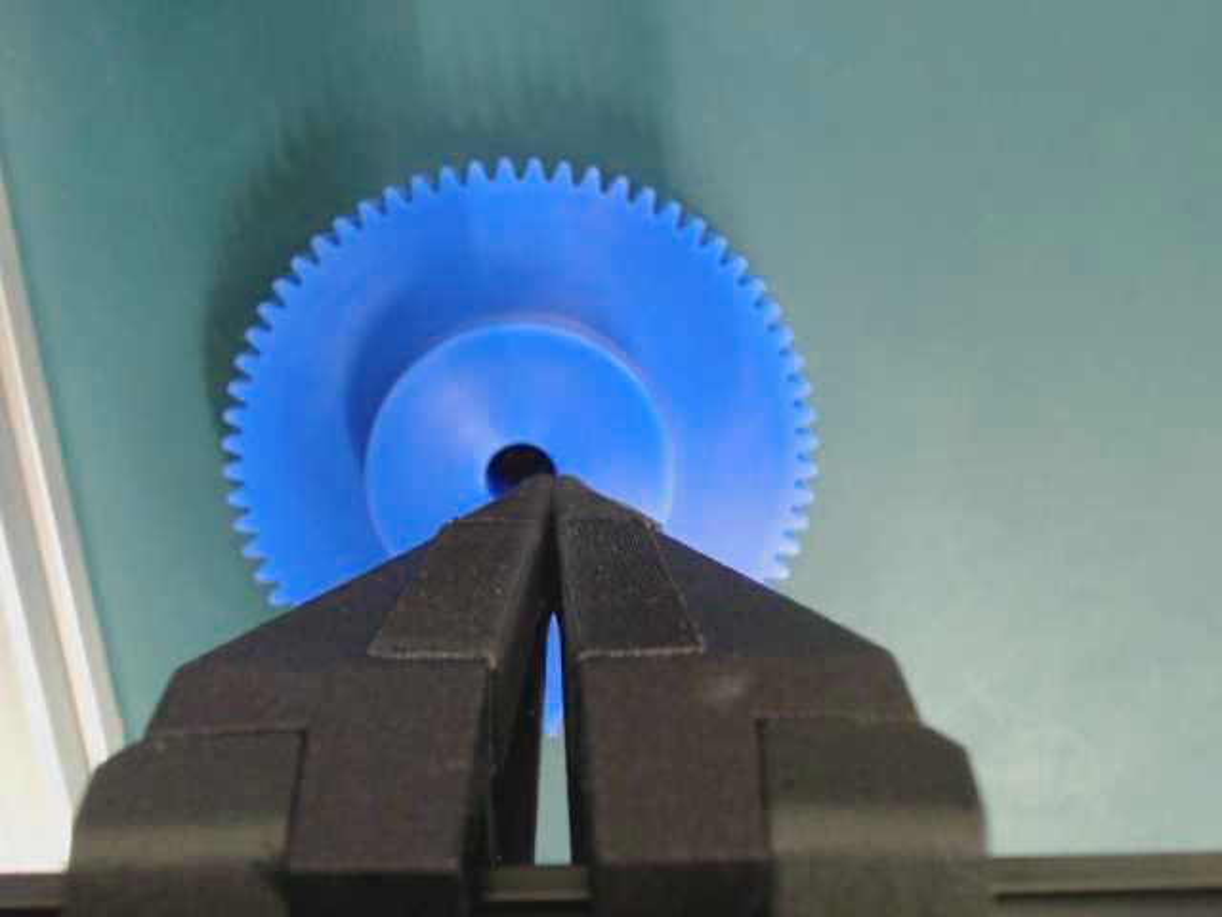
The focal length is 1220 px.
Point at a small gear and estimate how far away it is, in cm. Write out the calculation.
Location: (489, 329)
Endpoints: (229, 390), (801, 361)
Size in pixels = √((801 − 229)² + (390 − 361)²) = 573 px
True size ≈ 9.7 cm
Depth = focal length × true size / size in pixels = 1220 × 9.7 / 573 = 20.7 cm
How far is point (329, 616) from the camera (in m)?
0.108
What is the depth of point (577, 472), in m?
0.201
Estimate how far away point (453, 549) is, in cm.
12.9
